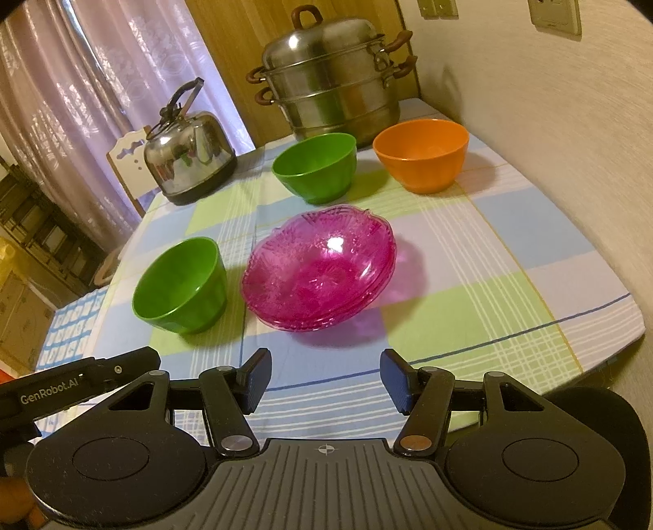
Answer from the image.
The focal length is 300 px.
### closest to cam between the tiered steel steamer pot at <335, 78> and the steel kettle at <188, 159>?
the tiered steel steamer pot

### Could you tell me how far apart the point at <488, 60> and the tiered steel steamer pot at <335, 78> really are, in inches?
about 11.0 inches

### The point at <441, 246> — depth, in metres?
about 0.356 metres

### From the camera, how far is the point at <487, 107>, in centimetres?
about 42.9 centimetres

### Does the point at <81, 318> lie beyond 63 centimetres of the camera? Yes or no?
yes

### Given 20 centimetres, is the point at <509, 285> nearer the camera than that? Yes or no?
no

